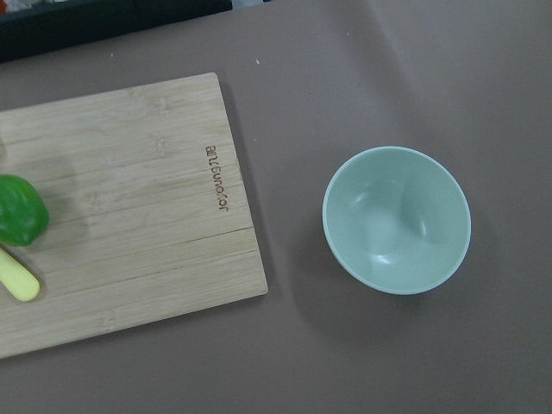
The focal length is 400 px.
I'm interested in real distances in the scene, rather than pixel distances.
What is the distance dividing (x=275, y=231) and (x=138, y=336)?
0.527 feet

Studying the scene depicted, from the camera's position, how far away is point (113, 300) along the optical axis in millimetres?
359

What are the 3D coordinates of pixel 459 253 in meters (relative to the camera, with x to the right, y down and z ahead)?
(0.161, 0.038, 0.353)

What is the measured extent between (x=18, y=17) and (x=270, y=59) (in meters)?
0.255

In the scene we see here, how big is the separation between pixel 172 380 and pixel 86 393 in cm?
7.4

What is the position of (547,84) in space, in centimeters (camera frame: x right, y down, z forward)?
(31.8, -14.6, 46.9)

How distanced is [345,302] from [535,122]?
303mm

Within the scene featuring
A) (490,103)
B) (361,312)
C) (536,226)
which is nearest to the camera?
(361,312)

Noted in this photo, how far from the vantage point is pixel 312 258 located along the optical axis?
39.8 centimetres

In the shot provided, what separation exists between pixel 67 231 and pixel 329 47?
340mm

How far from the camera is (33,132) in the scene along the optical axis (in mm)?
393

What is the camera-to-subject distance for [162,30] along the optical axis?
45.0cm

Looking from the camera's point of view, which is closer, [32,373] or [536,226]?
[32,373]

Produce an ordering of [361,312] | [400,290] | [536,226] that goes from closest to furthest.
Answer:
1. [400,290]
2. [361,312]
3. [536,226]

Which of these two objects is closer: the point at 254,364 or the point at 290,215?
the point at 254,364

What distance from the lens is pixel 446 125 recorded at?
0.445 m

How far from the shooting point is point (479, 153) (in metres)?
0.440

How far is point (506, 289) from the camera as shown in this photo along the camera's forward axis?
1.324ft

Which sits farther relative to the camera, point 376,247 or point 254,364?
point 376,247

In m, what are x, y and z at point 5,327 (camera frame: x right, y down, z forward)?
(-0.235, 0.102, 0.346)

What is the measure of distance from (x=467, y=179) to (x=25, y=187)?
43.0 centimetres

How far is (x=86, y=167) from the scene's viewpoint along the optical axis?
1.272ft

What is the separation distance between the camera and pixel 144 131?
1.317ft
